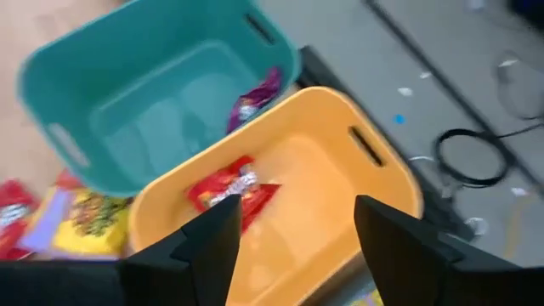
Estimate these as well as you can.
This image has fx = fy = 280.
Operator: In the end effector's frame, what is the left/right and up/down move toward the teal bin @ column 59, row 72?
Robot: Aligning the claw with the teal bin @ column 59, row 72 in the end effector's frame takes 19.2 centimeters to the left and 3.9 centimeters up.
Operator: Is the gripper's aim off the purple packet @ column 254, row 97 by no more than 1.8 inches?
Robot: Yep
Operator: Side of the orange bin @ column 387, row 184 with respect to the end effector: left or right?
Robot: Confirmed: right.
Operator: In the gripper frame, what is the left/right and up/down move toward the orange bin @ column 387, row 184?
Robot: Go 9.2 centimeters to the right and 5.6 centimeters down.
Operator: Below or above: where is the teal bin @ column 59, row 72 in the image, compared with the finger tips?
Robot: The teal bin @ column 59, row 72 appears above the finger tips in the image.
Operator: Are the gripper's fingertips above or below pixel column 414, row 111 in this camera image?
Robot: The gripper's fingertips appear below pixel column 414, row 111 in the camera image.
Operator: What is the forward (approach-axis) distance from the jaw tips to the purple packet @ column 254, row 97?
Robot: 17.8 centimeters from the fingertips.
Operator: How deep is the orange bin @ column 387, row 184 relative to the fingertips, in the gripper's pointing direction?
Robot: Approximately 12.7 centimeters.
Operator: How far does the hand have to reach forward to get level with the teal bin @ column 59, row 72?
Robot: Around 14.5 centimeters to go.
